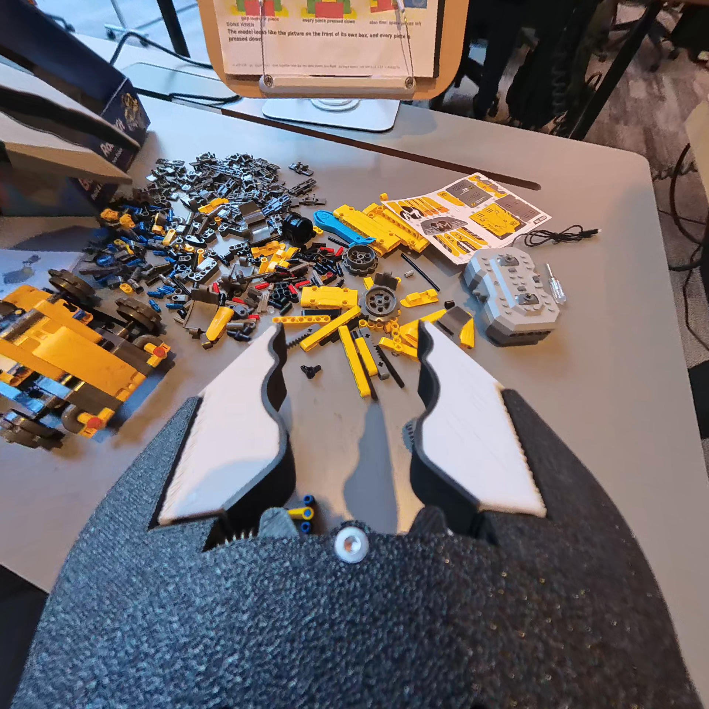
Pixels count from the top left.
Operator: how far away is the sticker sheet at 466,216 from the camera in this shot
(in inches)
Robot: Depth: 15.1 inches.
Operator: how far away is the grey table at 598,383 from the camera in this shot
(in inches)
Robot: Depth: 10.6 inches.
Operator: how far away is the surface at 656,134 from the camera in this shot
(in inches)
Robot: Depth: 74.8 inches.
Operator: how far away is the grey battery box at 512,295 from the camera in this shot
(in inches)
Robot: Depth: 10.6 inches.
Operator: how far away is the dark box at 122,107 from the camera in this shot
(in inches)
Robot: Depth: 15.8 inches.
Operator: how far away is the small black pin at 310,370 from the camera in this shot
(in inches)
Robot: Depth: 10.3 inches.
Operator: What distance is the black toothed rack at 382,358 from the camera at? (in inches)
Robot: About 10.7 inches from the camera.
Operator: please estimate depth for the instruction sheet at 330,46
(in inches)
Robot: It's about 15.4 inches away.
